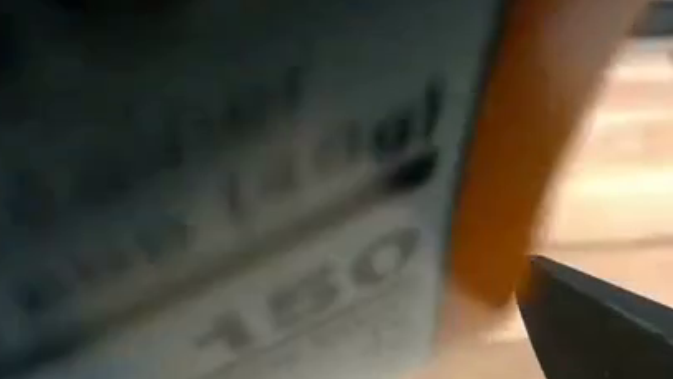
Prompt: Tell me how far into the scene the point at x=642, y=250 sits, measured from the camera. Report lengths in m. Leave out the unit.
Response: 0.297

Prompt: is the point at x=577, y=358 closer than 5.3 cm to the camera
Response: no

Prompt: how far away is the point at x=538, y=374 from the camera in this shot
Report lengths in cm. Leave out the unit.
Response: 27.1

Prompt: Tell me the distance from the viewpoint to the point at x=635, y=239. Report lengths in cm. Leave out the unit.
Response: 29.9

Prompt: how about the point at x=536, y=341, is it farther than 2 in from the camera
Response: yes

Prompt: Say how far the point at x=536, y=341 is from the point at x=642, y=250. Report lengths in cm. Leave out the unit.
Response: 23.1

